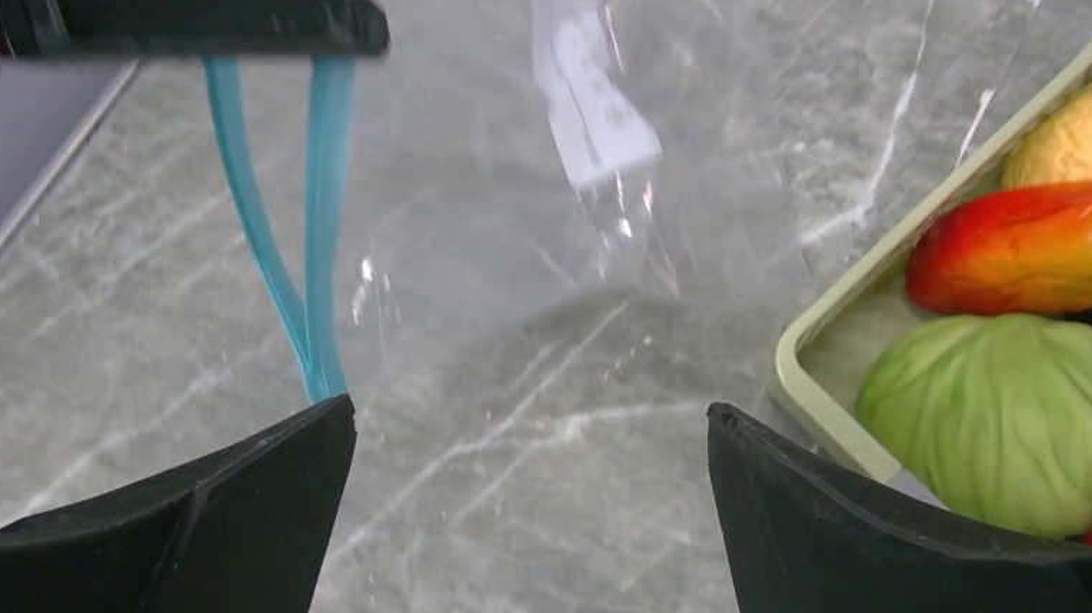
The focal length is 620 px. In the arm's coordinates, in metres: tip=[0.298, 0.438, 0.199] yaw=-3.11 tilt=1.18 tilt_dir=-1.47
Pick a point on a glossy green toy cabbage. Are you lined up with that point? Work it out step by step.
Glossy green toy cabbage: at (999, 397)
Spot straight below the gripper: (602, 477)
Offset right in the image ≈ 0.153 m
Offset up in the image ≈ 0.018 m
Image right, in the arm's axes = (cos(yaw), sin(yaw)) = (cos(-3.11), sin(-3.11)) = (-1.000, -0.032)
Image up, in the arm's axes = (-sin(yaw), cos(yaw)) = (0.032, -1.000)
Move = offset right × image right + offset up × image up = 0.153 × (-1.000, -0.032) + 0.018 × (0.032, -1.000) = (-0.152, -0.023) m
Target = tip + move = (0.298, 0.438) + (-0.152, -0.023) = (0.146, 0.415) m
Distance to move = √((-0.152)² + (-0.023)²) = 0.154 m
Lined up (within 0.02 m)? 0.154 ≥ 0.02, so no
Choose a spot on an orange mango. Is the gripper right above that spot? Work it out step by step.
Orange mango: at (1032, 250)
Spot straight below the gripper: (602, 477)
Offset right in the image ≈ 0.176 m
Offset up in the image ≈ 0.075 m
Image right, in the arm's axes = (cos(yaw), sin(yaw)) = (cos(-3.11), sin(-3.11)) = (-1.000, -0.032)
Image up, in the arm's axes = (-sin(yaw), cos(yaw)) = (0.032, -1.000)
Move = offset right × image right + offset up × image up = 0.176 × (-1.000, -0.032) + 0.075 × (0.032, -1.000) = (-0.174, -0.081) m
Target = tip + move = (0.298, 0.438) + (-0.174, -0.081) = (0.124, 0.357) m
Distance to move = √((-0.174)² + (-0.081)²) = 0.192 m
Lined up (within 0.02 m)? 0.192 ≥ 0.02, so no
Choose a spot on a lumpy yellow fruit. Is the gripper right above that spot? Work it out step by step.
Lumpy yellow fruit: at (1084, 146)
Spot straight below the gripper: (602, 477)
Offset right in the image ≈ 0.215 m
Offset up in the image ≈ 0.129 m
Image right, in the arm's axes = (cos(yaw), sin(yaw)) = (cos(-3.11), sin(-3.11)) = (-1.000, -0.032)
Image up, in the arm's axes = (-sin(yaw), cos(yaw)) = (0.032, -1.000)
Move = offset right × image right + offset up × image up = 0.215 × (-1.000, -0.032) + 0.129 × (0.032, -1.000) = (-0.211, -0.136) m
Target = tip + move = (0.298, 0.438) + (-0.211, -0.136) = (0.087, 0.302) m
Distance to move = √((-0.211)² + (-0.136)²) = 0.251 m
Lined up (within 0.02 m)? 0.251 ≥ 0.02, so no
